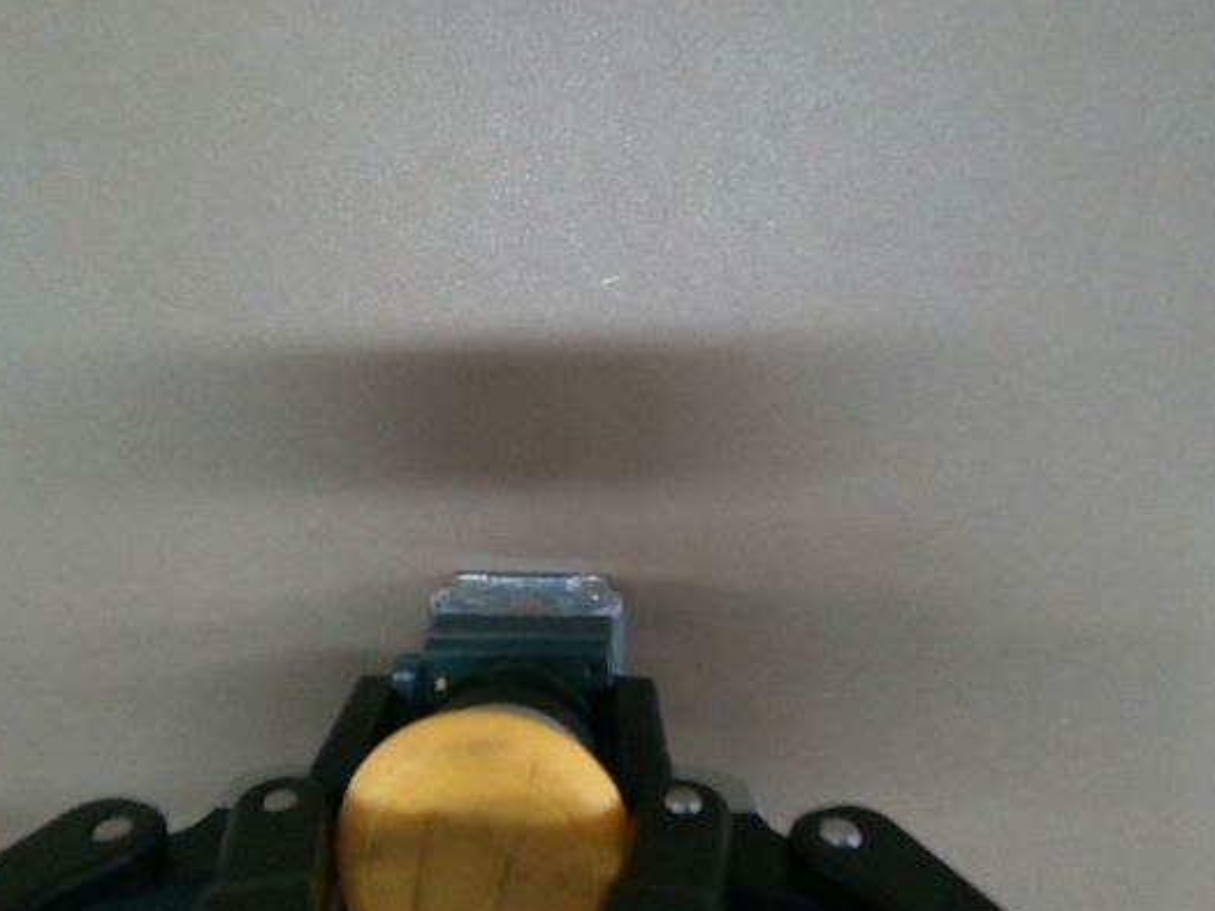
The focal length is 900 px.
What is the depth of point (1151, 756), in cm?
19.0
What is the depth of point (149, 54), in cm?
17.7
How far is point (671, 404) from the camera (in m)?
0.183
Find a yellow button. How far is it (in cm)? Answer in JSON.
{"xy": [483, 826], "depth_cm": 11.2}
